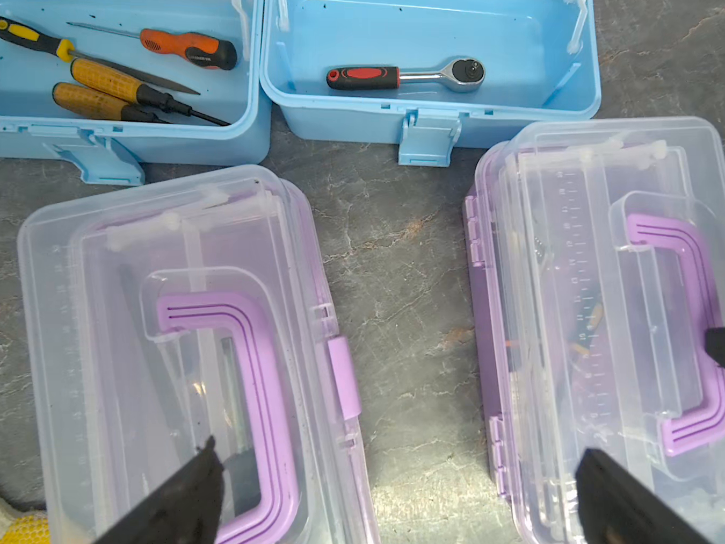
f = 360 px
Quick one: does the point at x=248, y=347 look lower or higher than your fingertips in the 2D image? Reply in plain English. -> The point at x=248, y=347 is higher in the 2D image.
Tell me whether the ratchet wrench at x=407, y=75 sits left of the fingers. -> no
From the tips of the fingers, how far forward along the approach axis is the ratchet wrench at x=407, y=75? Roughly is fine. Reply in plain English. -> Along the tool axis, the ratchet wrench at x=407, y=75 sits beyond the tool tip by 32 centimeters.
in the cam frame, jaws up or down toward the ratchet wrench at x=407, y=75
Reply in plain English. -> Seen from the hand camera, aiming at the ratchet wrench at x=407, y=75 calls for a shift up.
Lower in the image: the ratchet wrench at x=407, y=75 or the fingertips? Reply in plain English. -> In the image, the fingertips appear lower than the ratchet wrench at x=407, y=75.
